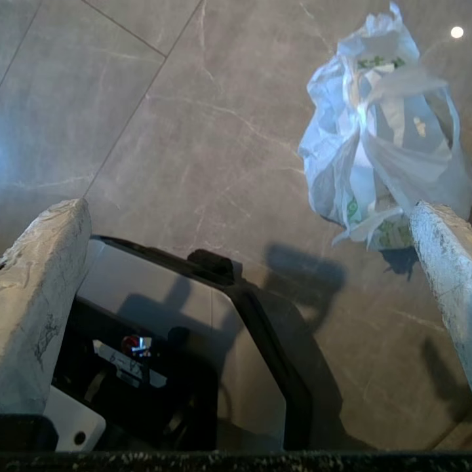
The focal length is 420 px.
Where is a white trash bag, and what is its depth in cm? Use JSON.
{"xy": [385, 161], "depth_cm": 41.5}
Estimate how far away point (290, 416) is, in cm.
54.3
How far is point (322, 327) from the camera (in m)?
0.762
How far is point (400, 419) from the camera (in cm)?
70.5
